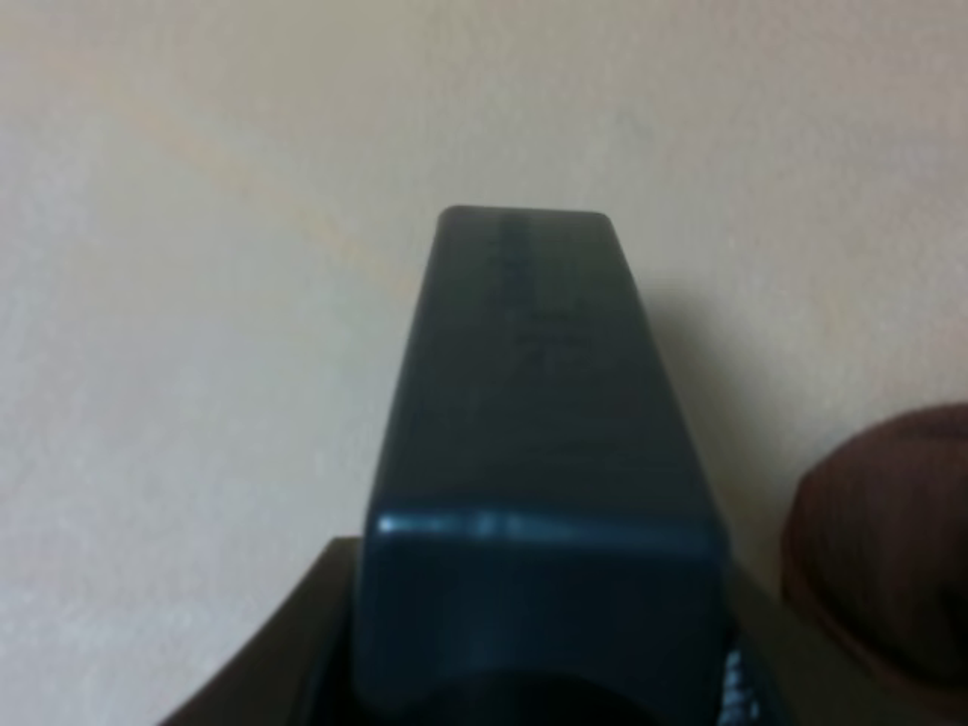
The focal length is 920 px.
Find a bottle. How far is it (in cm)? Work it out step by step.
Pixel: (530, 456)
Opposite edges: (380, 462), (701, 470)
Size in pixels = √((701 - 380)² + (470 - 462)²) = 321 px
True size ≈ 3.3 cm
Depth = focal length × true size / size in pixels = 920 × 3.3 / 321 = 9.5 cm
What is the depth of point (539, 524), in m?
0.086
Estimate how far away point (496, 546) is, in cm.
8.6
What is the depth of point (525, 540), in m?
0.086
